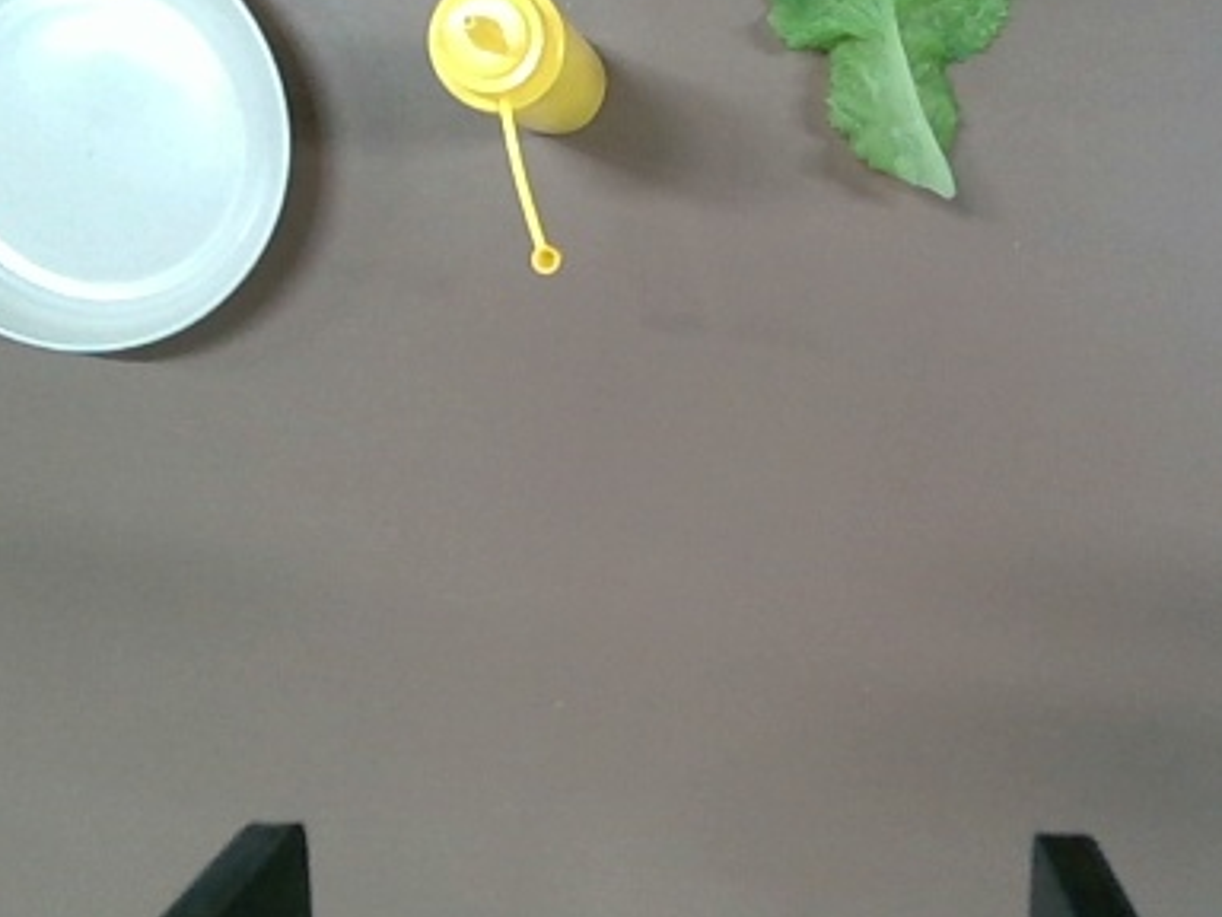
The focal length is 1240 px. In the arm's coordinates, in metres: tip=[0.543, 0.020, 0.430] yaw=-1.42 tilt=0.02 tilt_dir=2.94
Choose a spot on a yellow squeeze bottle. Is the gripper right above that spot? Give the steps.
Yellow squeeze bottle: pixel (510, 55)
Spot straight below the gripper: (737, 415)
Error right in the image ≈ -0.073 m
Error up in the image ≈ 0.146 m
Image right, in the arm's axes = (cos(yaw), sin(yaw)) = (cos(-1.42), sin(-1.42)) = (0.150, -0.989)
Image up, in the arm's axes = (-sin(yaw), cos(yaw)) = (0.989, 0.150)
Move = error right × image right + error up × image up = -0.073 × (0.150, -0.989) + 0.146 × (0.989, 0.150) = (0.133, 0.094) m
Target = tip + move = (0.543, 0.020) + (0.133, 0.094) = (0.676, 0.114) m
Length of the move = √(0.133² + 0.094²) = 0.163 m
Lined up (within 0.02 m)? 0.163 ≥ 0.02, so no
